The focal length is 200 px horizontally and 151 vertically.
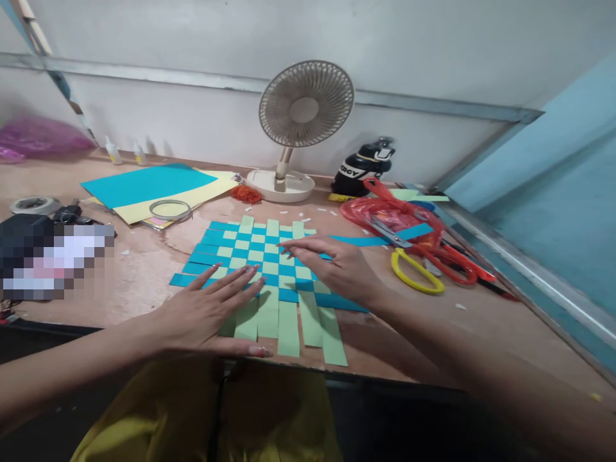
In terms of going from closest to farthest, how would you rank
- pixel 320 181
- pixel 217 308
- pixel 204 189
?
1. pixel 217 308
2. pixel 204 189
3. pixel 320 181

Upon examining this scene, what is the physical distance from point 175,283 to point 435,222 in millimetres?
540

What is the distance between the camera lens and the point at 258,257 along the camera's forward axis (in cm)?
35.4

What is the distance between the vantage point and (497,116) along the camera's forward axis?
603mm

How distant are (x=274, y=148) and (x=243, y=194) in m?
0.246

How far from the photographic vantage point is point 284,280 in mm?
333

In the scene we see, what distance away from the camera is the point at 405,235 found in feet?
1.684

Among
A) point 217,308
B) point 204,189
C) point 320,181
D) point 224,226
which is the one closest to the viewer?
point 217,308

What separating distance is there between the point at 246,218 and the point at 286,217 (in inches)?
3.73

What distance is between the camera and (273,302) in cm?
29.4

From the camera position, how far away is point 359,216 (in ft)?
1.730

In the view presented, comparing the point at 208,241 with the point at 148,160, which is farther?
the point at 148,160

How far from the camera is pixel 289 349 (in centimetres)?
25.3

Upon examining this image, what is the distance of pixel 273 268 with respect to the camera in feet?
1.128

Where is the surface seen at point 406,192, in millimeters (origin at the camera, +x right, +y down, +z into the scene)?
(208, -116, 553)

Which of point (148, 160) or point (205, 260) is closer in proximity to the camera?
point (205, 260)

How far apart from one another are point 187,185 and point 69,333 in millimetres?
430

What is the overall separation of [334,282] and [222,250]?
20.6 cm

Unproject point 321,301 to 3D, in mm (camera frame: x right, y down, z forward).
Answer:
(16, 139, 326)

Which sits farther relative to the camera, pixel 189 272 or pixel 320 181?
pixel 320 181

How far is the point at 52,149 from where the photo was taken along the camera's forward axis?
41.4 centimetres

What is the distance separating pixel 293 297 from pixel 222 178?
1.428 ft

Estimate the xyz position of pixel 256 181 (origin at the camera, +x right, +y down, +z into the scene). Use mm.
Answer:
(-133, -172, 516)
